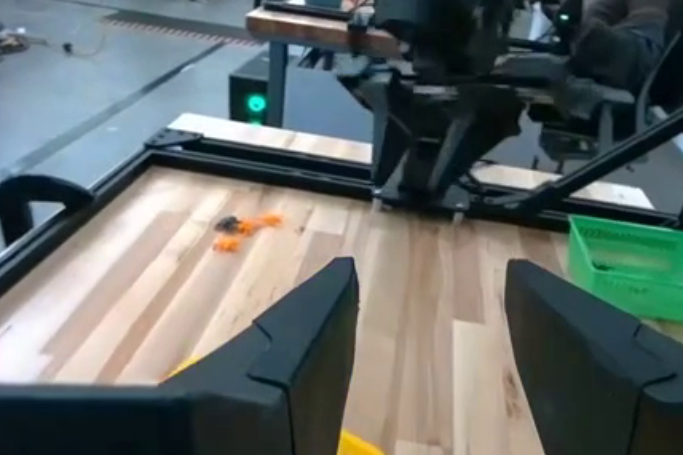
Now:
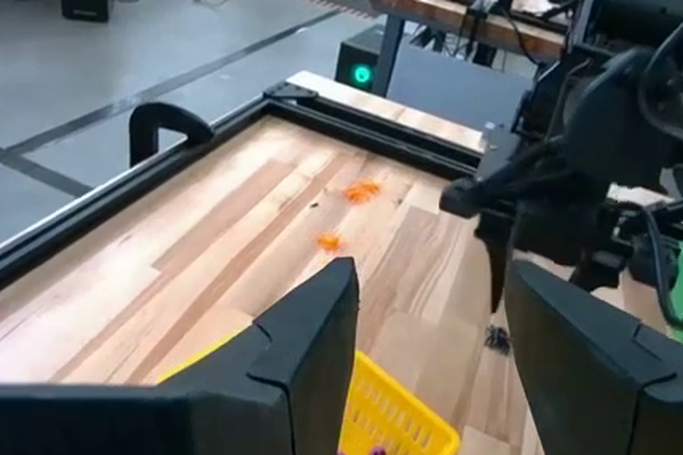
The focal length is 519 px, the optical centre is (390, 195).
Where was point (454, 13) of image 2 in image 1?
[334, 30]
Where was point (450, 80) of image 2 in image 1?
[342, 96]
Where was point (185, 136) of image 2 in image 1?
[62, 205]
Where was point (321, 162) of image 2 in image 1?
[216, 204]
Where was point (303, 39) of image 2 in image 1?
[192, 76]
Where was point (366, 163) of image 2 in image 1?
[263, 197]
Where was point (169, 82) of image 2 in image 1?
[51, 144]
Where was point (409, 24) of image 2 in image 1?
[293, 47]
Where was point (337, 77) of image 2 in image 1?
[230, 110]
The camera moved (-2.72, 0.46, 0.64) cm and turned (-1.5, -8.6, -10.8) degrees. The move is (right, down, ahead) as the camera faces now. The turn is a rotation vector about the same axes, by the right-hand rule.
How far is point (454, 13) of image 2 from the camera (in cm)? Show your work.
Same point in image 1: (334, 30)
Lens distortion: small
With the camera's turn undone = (334, 30) rotated by (1.5, 8.6, 10.8) degrees = (445, 15)
Shift in x = 445 - 454 = -9 px, too small to triangulate
Estimated depth ≈ 161.4 cm
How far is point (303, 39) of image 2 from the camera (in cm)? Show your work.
Same point in image 1: (192, 76)
Lens distortion: small
With the camera's turn undone = (192, 76) rotated by (1.5, 8.6, 10.8) degrees = (301, 40)
Shift in x = 301 - 303 = -2 px, too small to triangulate
Estimated depth ≈ 366.7 cm
